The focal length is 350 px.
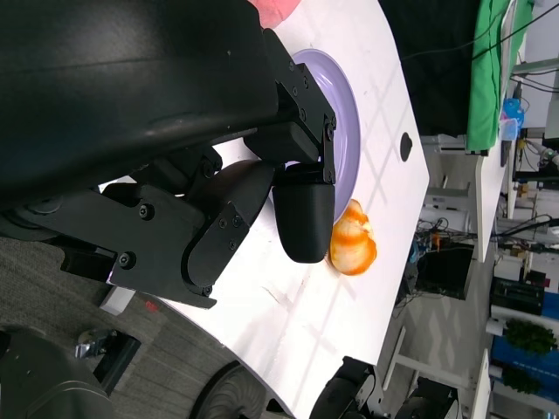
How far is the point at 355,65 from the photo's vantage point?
508 mm

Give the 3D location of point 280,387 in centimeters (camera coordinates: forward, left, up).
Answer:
(42.6, 0.4, -22.0)

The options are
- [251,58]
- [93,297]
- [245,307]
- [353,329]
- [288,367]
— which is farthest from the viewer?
[93,297]

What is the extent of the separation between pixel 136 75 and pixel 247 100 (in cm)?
2.9

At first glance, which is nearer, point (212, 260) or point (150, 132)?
point (150, 132)

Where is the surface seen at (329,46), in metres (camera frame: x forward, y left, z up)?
(0.446, -0.059, 0.211)

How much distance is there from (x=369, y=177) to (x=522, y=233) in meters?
2.395

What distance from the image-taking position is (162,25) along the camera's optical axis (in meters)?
0.066

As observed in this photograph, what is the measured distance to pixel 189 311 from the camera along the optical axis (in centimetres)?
30.0

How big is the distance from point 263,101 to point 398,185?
0.658 meters

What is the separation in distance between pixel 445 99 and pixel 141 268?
1.055m

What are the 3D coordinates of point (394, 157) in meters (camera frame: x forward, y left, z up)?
(0.671, -0.213, 0.101)

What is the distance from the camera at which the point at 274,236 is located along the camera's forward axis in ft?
1.274

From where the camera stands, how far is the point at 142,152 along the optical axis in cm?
6.5

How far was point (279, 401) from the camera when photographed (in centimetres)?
43.4

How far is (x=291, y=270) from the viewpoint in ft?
1.380

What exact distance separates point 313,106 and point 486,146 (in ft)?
3.468

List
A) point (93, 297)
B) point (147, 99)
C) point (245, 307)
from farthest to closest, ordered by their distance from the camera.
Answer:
point (93, 297), point (245, 307), point (147, 99)

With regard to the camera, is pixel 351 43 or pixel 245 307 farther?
pixel 351 43

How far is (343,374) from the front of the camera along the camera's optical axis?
0.276m

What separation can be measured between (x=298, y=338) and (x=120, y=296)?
698mm

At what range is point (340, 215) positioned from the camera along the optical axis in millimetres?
454

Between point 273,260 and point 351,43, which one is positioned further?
point 351,43
